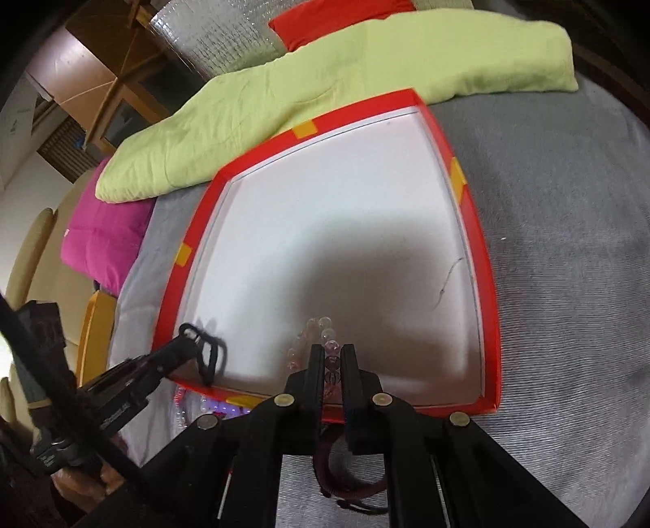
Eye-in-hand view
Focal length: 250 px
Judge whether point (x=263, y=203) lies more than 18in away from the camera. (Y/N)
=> N
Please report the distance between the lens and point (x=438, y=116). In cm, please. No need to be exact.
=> about 19cm
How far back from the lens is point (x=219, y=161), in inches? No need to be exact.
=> about 12in
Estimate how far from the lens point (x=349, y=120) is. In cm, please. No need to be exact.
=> about 22cm
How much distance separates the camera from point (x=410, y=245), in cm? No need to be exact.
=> about 14cm
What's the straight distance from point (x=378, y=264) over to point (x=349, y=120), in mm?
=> about 179mm
